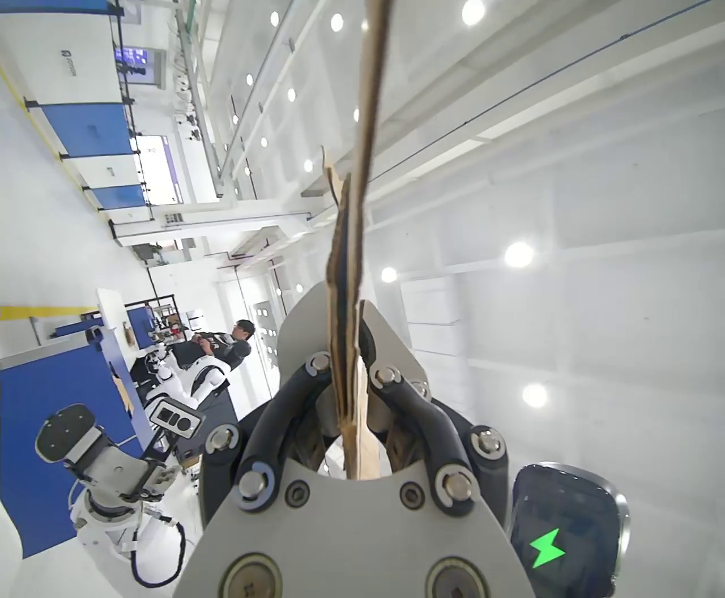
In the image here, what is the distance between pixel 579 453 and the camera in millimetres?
4084

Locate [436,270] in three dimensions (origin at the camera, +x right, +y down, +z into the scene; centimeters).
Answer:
(163.8, -69.5, 527.3)

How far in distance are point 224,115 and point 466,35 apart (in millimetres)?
5902

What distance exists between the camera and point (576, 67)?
89.58 inches

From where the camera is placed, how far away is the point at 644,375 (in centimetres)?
325.7

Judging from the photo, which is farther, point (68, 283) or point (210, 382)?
point (68, 283)

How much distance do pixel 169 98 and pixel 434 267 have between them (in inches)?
256.44

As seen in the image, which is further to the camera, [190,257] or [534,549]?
[190,257]

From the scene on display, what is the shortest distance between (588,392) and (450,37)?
5.015 meters

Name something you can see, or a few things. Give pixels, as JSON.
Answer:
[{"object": "carton", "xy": [349, 282]}]

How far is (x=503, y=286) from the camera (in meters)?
4.412

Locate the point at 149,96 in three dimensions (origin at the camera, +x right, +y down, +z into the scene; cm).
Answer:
(-409.5, -421.2, 505.8)

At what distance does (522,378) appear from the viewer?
179.60 inches

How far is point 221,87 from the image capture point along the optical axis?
5.951 meters

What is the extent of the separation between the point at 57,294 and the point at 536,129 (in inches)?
221.87

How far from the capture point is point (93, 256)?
3.758m

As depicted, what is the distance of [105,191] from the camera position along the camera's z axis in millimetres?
4410

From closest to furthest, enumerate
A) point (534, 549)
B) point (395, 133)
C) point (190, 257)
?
point (534, 549)
point (395, 133)
point (190, 257)
